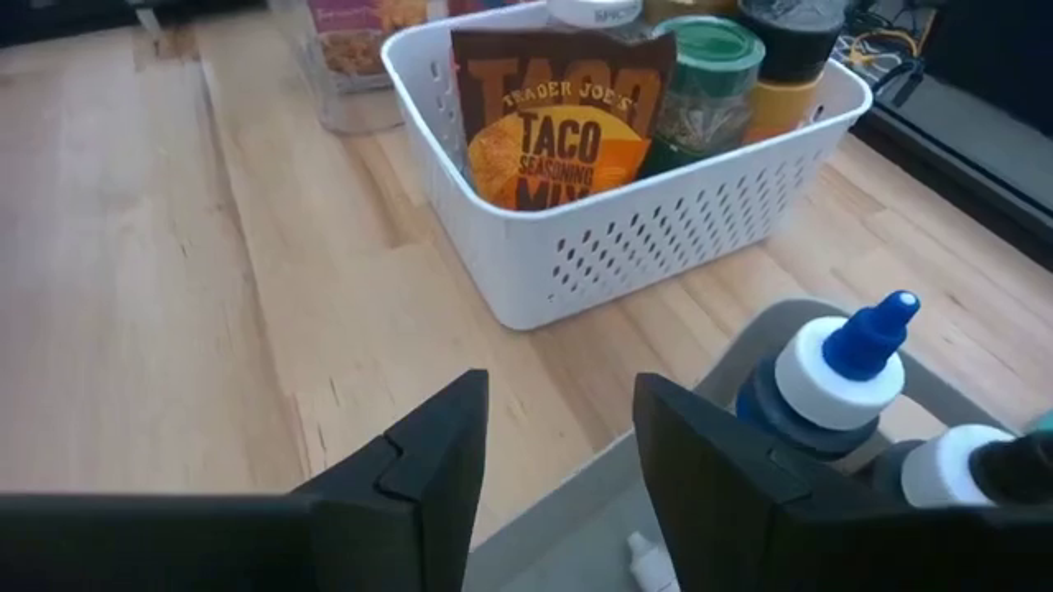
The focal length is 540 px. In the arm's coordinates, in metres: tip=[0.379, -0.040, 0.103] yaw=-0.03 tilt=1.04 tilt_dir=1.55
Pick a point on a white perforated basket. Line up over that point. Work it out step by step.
White perforated basket: pixel (660, 231)
Spot straight below the gripper: (556, 507)
Offset right in the picture ≈ 0.049 m
Offset up in the picture ≈ 0.113 m
Picture right, in the arm's axes = (cos(yaw), sin(yaw)) = (cos(-0.03), sin(-0.03)) = (1.000, -0.030)
Picture up, in the arm's axes = (-sin(yaw), cos(yaw)) = (0.030, 1.000)
Move = offset right × picture right + offset up × picture up = 0.049 × (1.000, -0.030) + 0.113 × (0.030, 1.000) = (0.052, 0.112) m
Target = tip + move = (0.379, -0.040) + (0.052, 0.112) = (0.431, 0.072) m
Length of the move = √(0.052² + 0.112²) = 0.123 m
Already lined up (within 0.02 m)? 0.123 ≥ 0.02, so no
